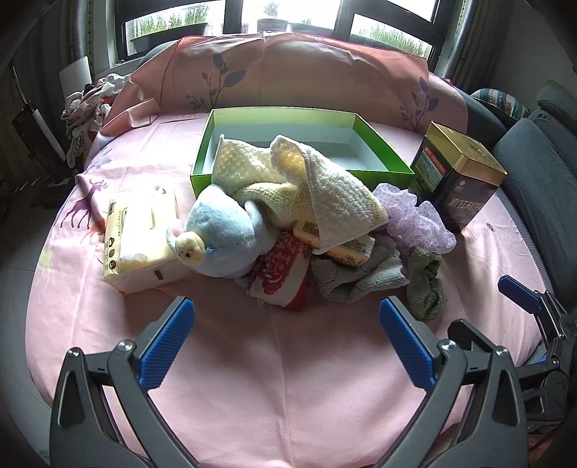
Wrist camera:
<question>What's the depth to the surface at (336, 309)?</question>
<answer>Around 0.211 m.</answer>
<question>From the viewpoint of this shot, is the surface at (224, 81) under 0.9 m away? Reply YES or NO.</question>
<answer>YES.</answer>
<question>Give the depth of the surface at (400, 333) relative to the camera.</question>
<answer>Its depth is about 0.084 m.</answer>
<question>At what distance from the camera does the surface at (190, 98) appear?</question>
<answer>It's about 0.465 m away.</answer>
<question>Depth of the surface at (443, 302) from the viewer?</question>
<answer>The surface at (443, 302) sits about 0.198 m away.</answer>
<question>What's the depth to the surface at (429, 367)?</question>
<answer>It's about 0.058 m away.</answer>
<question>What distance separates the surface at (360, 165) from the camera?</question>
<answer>0.367 m, roughly.</answer>
